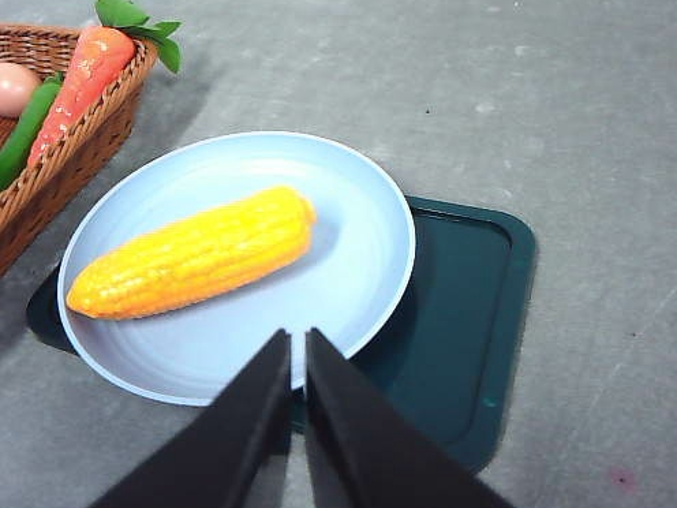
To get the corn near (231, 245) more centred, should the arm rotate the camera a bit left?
Yes

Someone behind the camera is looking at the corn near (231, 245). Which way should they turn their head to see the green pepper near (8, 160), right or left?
Left

